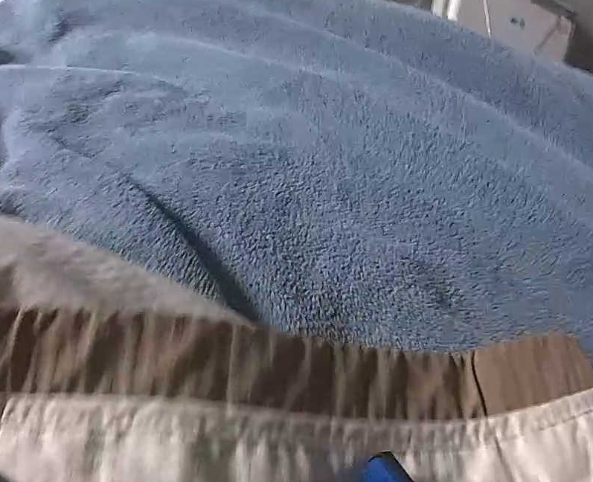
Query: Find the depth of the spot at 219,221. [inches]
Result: Around 8.9 in
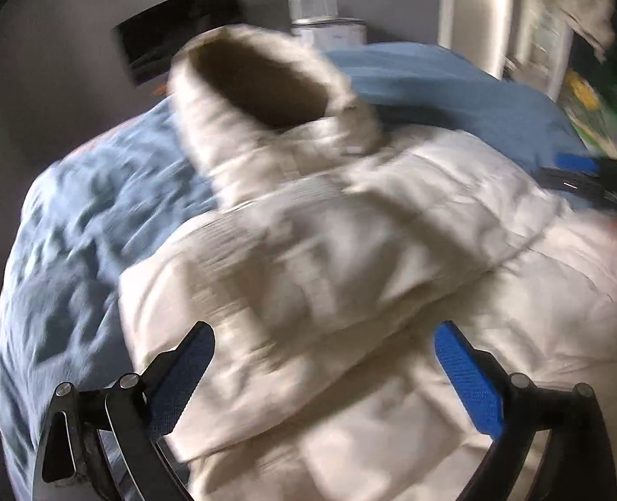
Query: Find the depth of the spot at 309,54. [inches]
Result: Around 12.4 in
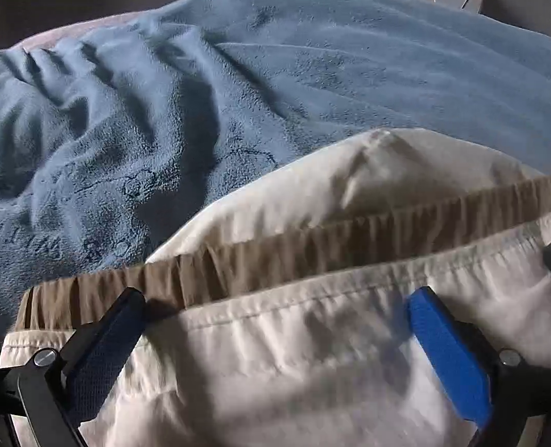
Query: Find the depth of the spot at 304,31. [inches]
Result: Around 14.1 in
